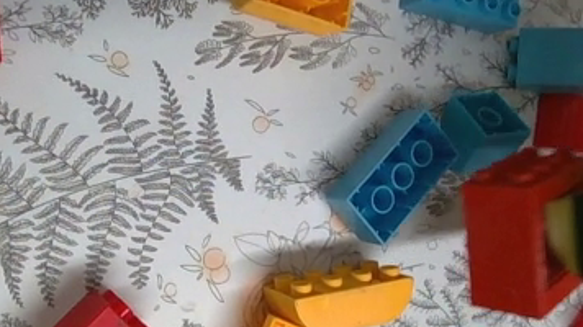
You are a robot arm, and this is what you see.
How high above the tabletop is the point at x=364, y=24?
It's 0.0 cm up.
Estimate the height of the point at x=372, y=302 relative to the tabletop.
Its height is 3.2 cm.
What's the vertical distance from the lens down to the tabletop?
It's 27.4 cm up.
